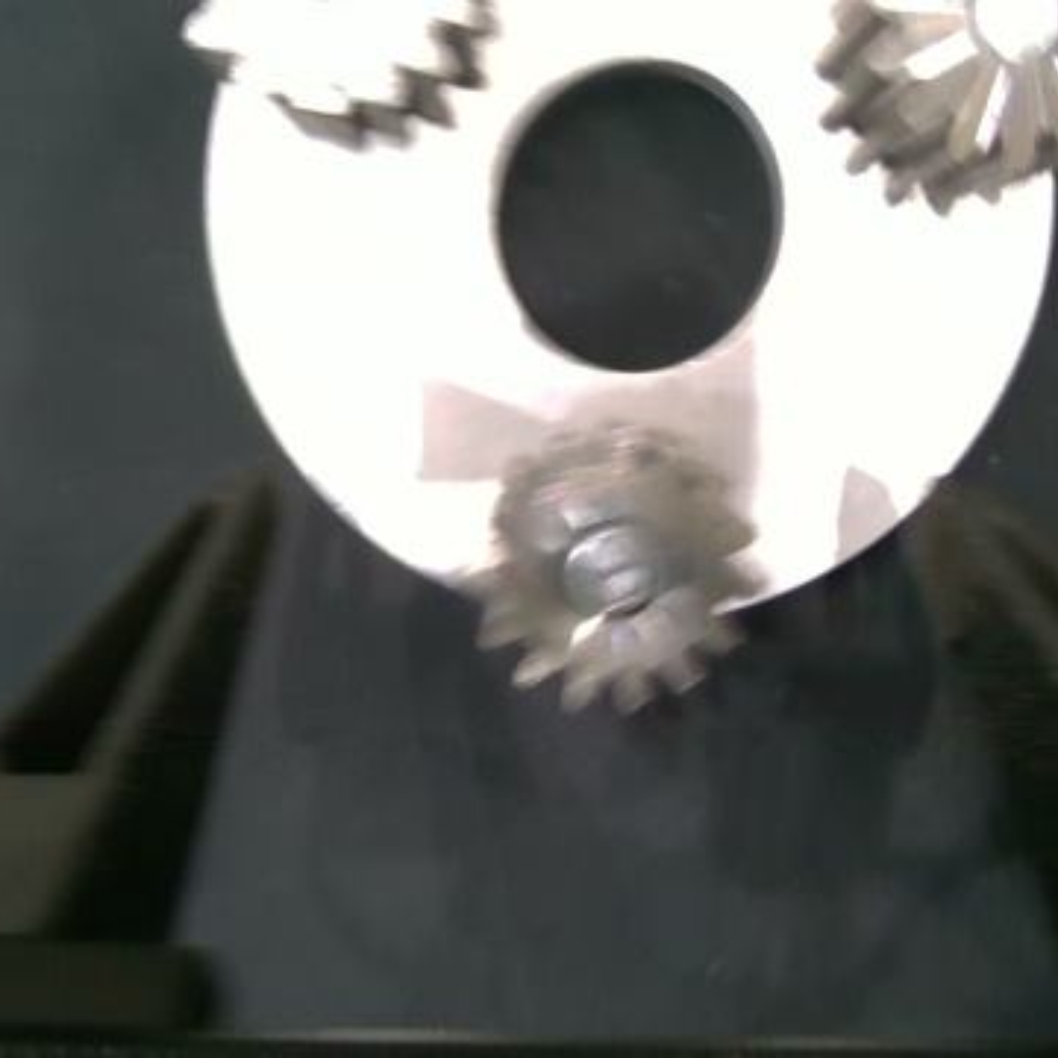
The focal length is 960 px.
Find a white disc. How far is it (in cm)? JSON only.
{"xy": [415, 386], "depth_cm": 16.1}
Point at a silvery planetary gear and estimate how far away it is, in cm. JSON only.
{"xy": [983, 83], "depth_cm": 12.4}
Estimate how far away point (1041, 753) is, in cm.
9.5
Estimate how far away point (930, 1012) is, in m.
0.187
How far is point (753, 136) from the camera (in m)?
0.158
